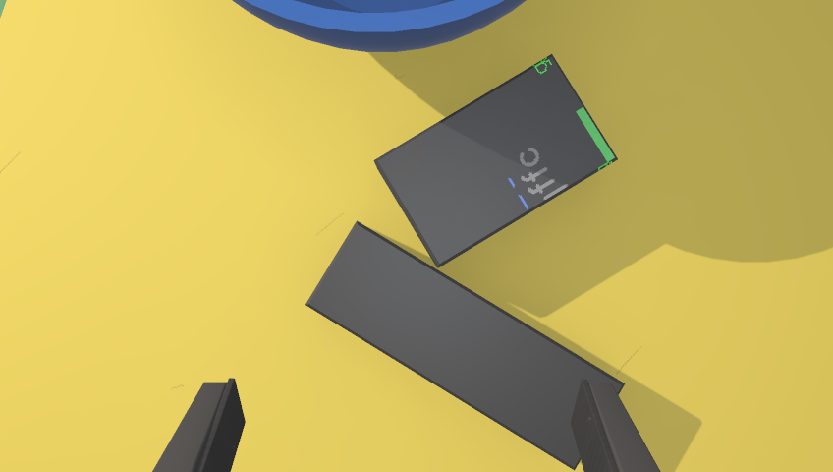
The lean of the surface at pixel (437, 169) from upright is 90°.
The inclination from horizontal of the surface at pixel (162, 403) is 0°.
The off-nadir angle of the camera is 3°.
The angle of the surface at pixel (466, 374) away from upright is 90°.
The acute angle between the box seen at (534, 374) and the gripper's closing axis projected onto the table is 31°.
